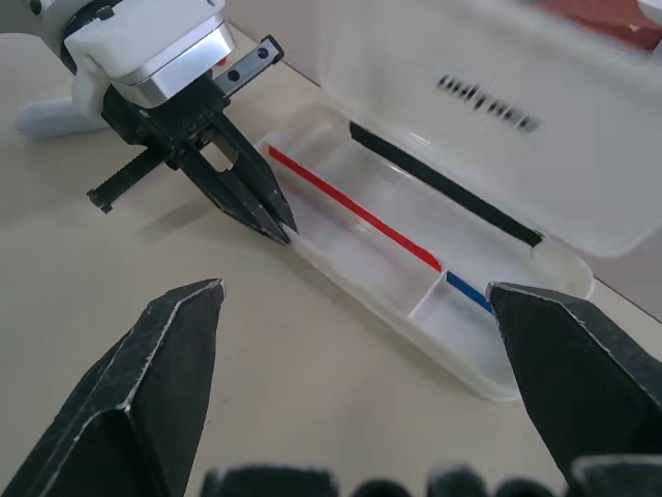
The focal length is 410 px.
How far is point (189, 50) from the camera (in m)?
0.150
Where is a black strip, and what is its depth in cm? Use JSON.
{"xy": [460, 196], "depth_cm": 24.7}
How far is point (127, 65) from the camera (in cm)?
14.0
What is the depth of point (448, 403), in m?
0.191
